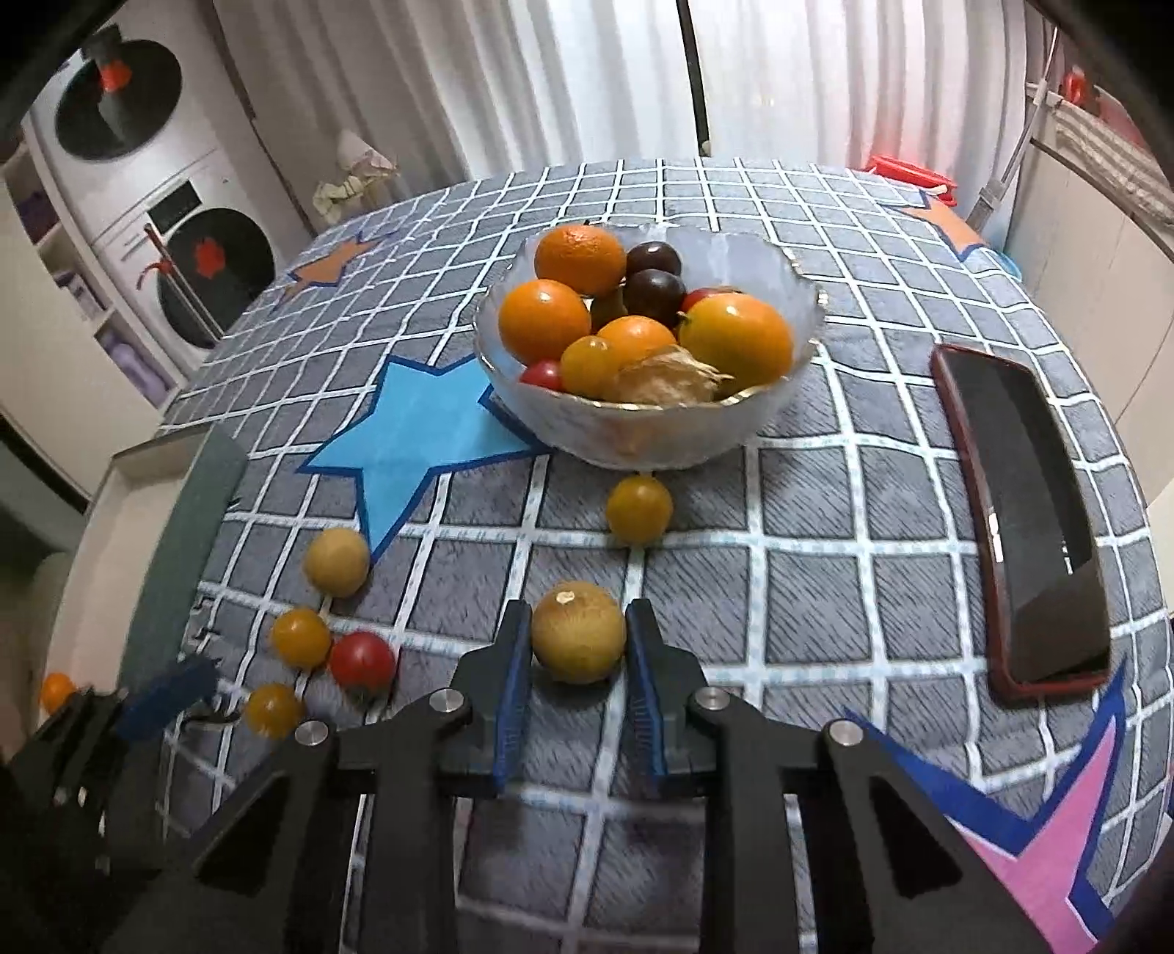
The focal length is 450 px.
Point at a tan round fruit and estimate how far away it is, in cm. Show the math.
Pixel: (578, 641)
Edges: (578, 580), (578, 685)
Apparent span = 685 - 580 = 105 px
Physical span ≈ 2.7 cm
Depth = focal length · physical span / apparent span = 450 · 2.7 / 105 = 11.6 cm
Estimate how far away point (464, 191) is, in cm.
39.8
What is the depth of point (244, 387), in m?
0.28
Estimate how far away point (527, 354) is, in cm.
15.3
